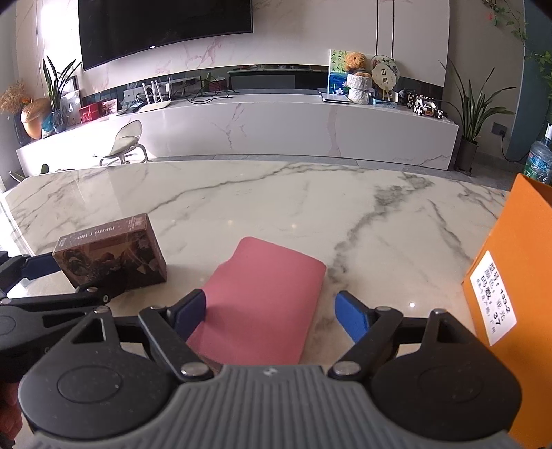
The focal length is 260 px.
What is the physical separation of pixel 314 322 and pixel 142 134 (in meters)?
1.58

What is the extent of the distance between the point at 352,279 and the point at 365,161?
1306mm

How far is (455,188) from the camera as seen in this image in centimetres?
33.1

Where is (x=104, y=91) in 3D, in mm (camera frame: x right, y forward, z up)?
(-1253, 1424, 1062)

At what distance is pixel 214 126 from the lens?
4.350 feet

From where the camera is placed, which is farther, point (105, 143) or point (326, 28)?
point (105, 143)

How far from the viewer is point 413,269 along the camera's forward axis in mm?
211

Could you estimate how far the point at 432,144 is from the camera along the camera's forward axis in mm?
1233

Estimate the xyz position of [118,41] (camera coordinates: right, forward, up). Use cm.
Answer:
(-97.3, 107.6, 121.2)

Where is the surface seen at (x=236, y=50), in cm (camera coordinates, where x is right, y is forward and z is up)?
(-21.1, 125.2, 108.3)

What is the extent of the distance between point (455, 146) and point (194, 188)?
5.764ft

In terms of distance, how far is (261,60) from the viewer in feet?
4.23

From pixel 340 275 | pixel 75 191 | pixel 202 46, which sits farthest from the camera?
pixel 202 46

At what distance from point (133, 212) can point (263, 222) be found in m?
0.17

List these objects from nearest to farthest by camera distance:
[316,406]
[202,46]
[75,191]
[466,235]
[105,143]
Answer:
[316,406] < [466,235] < [75,191] < [202,46] < [105,143]

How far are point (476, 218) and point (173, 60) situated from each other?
174.1 centimetres

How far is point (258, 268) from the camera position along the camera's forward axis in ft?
0.61

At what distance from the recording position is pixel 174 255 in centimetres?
23.3

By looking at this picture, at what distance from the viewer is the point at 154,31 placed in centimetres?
105.8

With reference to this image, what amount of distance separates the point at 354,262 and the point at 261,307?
100 mm

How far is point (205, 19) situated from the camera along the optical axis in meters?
1.03

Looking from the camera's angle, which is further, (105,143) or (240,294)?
(105,143)

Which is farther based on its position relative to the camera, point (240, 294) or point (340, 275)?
point (340, 275)
